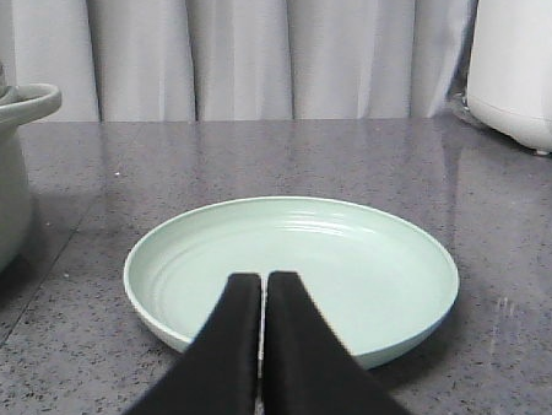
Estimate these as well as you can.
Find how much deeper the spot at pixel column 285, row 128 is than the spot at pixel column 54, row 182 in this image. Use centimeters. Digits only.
18.1

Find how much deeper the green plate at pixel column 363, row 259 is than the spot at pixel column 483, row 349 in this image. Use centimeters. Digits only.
7.2

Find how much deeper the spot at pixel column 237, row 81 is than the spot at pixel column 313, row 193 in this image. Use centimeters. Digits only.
23.1

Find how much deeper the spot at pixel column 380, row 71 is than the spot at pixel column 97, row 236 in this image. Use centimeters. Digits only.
30.8

